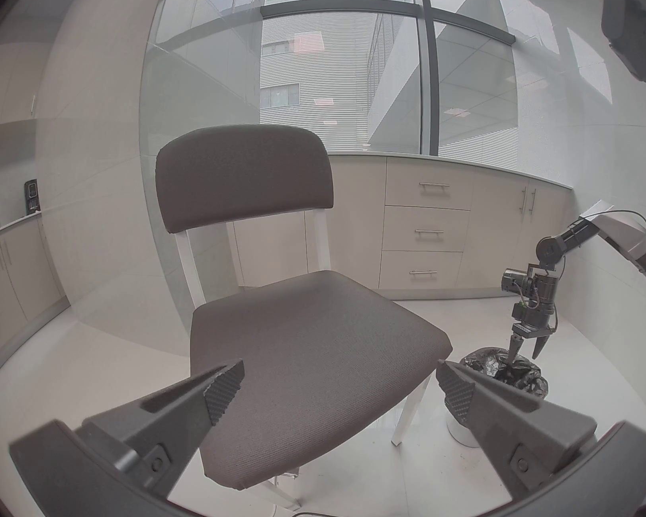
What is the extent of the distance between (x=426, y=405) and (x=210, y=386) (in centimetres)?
76.6

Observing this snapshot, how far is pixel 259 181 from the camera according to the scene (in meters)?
0.41

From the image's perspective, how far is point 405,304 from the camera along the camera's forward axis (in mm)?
1127

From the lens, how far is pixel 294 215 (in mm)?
979

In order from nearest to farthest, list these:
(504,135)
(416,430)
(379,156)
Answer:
(416,430)
(379,156)
(504,135)

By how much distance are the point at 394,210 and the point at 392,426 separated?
0.87 m

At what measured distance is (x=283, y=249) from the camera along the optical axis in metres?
1.04

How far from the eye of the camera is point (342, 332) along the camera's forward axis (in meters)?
0.31

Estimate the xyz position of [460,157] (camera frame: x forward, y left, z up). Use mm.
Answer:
(1181, -953, 720)

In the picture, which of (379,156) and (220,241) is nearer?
(379,156)

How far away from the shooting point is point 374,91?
117.9cm

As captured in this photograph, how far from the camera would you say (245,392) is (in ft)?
0.69

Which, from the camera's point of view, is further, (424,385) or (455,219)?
(455,219)

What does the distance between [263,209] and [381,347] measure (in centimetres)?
35.7

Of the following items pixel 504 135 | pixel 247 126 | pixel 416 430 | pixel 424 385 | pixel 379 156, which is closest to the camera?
pixel 424 385

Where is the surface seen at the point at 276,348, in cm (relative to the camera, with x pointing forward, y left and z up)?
(28.4, 7.0, -13.1)

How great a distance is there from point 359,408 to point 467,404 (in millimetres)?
167

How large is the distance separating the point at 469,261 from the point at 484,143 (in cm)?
93.3

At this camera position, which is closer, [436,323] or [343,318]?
[343,318]

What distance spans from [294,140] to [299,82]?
1.26 metres

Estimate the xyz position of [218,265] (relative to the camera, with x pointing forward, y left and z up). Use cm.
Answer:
(96.1, 51.4, -3.3)

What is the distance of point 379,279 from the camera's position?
1064 millimetres

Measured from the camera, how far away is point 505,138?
1.06 meters
